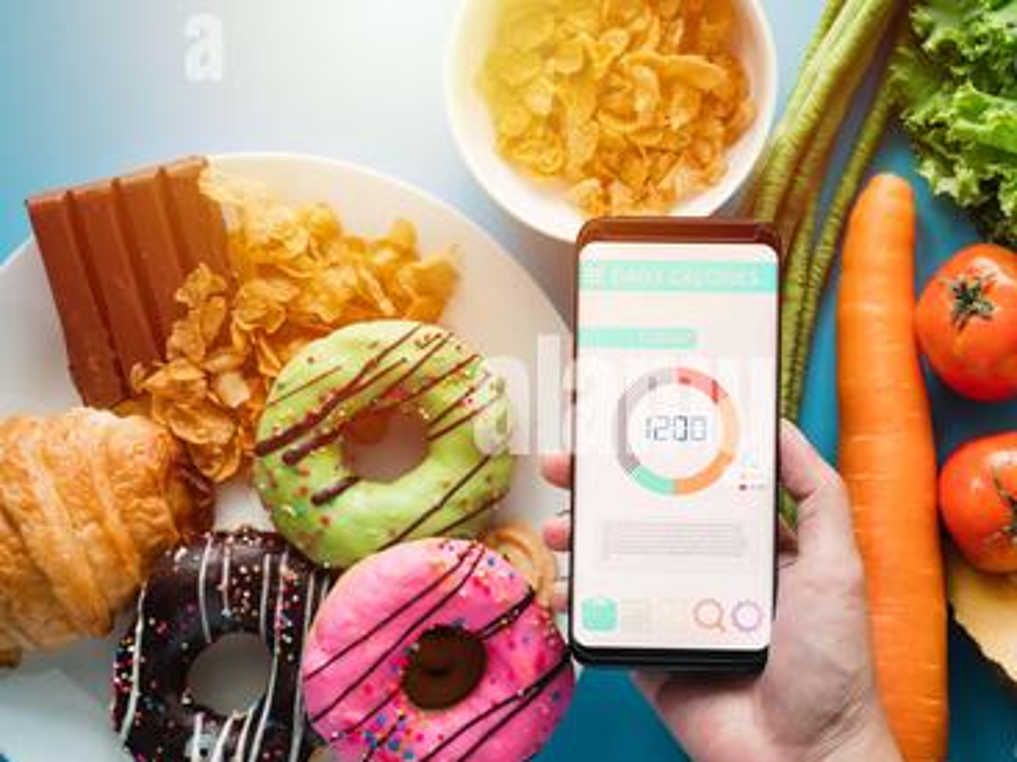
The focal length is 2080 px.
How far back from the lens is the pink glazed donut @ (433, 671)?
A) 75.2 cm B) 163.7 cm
A
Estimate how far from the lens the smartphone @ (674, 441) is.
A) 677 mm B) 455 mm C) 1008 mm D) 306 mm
A
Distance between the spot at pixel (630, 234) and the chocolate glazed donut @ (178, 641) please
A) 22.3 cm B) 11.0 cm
A
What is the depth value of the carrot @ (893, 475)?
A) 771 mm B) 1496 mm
A
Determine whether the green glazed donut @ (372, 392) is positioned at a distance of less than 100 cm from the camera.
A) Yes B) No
A
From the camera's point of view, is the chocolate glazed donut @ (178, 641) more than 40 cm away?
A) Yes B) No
A
